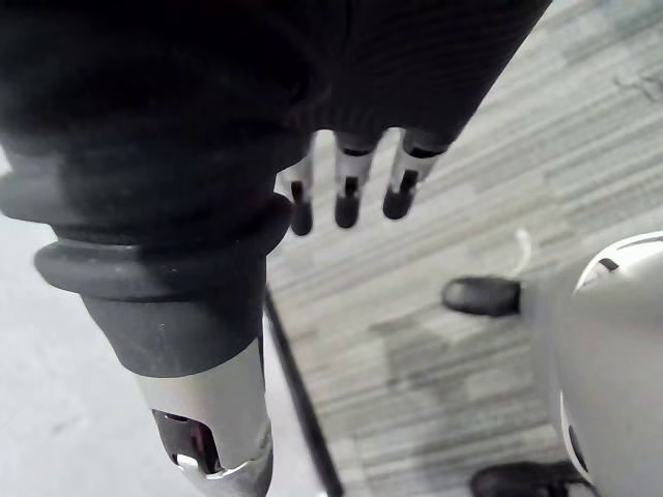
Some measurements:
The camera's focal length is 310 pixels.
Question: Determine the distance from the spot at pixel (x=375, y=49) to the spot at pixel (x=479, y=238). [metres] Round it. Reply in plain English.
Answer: The spot at pixel (x=479, y=238) lies at a distance from the spot at pixel (x=375, y=49) of about 0.58m.

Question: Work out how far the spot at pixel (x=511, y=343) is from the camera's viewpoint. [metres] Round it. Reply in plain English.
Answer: The distance between the lens and the spot at pixel (x=511, y=343) is 0.54m.

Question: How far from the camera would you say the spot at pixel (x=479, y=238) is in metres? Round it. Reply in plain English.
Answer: The camera is separated from the spot at pixel (x=479, y=238) by 0.58m.

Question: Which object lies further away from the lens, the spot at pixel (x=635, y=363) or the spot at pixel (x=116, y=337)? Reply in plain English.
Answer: From the camera's viewpoint, the farther of the spot at pixel (x=635, y=363) and the spot at pixel (x=116, y=337) is the spot at pixel (x=635, y=363).

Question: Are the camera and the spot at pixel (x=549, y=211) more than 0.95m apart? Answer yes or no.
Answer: no

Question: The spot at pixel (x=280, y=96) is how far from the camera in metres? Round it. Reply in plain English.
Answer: Judging by eye, the spot at pixel (x=280, y=96) is 0.06m from the camera.

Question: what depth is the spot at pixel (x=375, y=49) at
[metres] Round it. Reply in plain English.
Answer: In this image, the depth of the spot at pixel (x=375, y=49) is roughly 0.07m.

